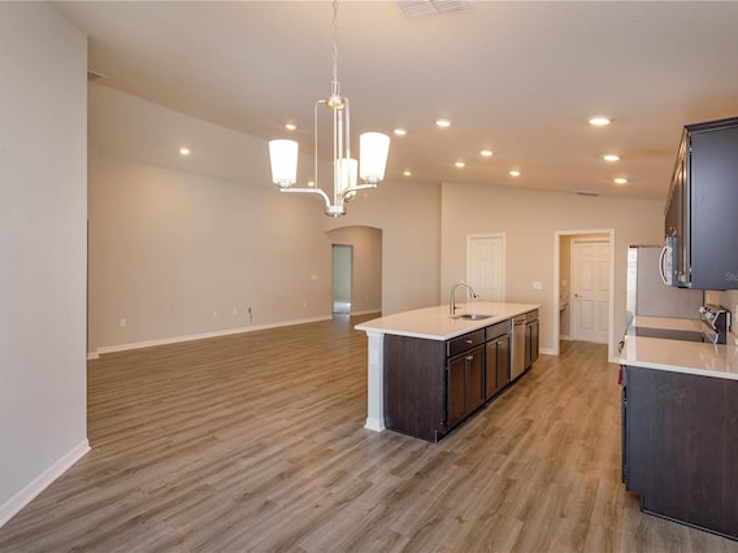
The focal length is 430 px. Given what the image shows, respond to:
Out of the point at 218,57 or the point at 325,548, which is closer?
the point at 325,548

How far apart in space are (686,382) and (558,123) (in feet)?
6.09

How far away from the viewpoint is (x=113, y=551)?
6.87 ft

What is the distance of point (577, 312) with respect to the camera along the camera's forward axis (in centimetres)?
847

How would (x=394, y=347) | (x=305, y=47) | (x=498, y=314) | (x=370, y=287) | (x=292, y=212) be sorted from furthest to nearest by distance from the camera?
1. (x=370, y=287)
2. (x=292, y=212)
3. (x=498, y=314)
4. (x=394, y=347)
5. (x=305, y=47)

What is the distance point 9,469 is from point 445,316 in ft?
12.3

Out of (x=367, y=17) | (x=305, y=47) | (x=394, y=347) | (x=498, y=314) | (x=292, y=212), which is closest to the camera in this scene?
(x=367, y=17)

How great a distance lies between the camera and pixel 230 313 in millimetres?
8791

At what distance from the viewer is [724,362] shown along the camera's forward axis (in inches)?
99.1

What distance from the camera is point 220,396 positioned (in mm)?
4609

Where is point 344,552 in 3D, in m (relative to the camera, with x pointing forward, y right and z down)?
(2.14, -0.12, 1.37)

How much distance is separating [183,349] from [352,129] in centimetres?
495

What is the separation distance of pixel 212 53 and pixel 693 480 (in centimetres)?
386

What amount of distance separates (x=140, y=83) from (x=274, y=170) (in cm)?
239

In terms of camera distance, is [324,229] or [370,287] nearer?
[324,229]

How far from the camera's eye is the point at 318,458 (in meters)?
3.18

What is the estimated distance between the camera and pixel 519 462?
3.20m

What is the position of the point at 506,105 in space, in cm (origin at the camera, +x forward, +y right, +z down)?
(292, 92, -114)

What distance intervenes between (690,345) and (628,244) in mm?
3892

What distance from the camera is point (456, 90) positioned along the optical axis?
2.77 m

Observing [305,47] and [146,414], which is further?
[146,414]

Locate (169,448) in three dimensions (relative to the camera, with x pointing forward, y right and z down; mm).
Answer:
(3296, -1545, 1332)

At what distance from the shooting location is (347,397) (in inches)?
182
